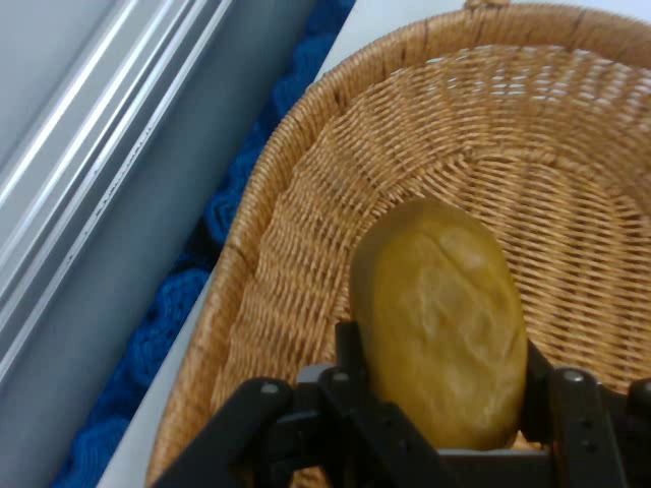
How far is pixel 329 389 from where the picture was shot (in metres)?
0.13

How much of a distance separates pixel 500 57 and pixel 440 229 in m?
0.19

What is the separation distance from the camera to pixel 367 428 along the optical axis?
10.9cm

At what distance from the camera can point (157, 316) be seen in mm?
622

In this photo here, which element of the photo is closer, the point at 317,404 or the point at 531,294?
the point at 317,404

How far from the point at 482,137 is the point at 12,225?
325 mm

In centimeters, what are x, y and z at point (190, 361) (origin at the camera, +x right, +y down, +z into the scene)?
(-5.5, 4.8, 24.9)

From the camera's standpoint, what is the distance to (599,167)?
0.32m

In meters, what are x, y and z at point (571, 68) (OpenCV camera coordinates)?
(0.123, -0.088, 0.313)

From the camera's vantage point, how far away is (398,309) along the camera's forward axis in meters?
0.15

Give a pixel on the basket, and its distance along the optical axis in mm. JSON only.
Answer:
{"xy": [306, 255], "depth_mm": 312}

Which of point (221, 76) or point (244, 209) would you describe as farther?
point (221, 76)

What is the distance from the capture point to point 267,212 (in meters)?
0.30

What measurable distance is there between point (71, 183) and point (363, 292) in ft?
1.21

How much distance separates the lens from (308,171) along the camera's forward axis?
31.9 cm

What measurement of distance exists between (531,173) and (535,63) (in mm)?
56

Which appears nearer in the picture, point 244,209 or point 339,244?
point 244,209

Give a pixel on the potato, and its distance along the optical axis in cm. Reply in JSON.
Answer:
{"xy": [441, 321], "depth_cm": 14.7}

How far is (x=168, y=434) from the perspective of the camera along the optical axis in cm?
24.3
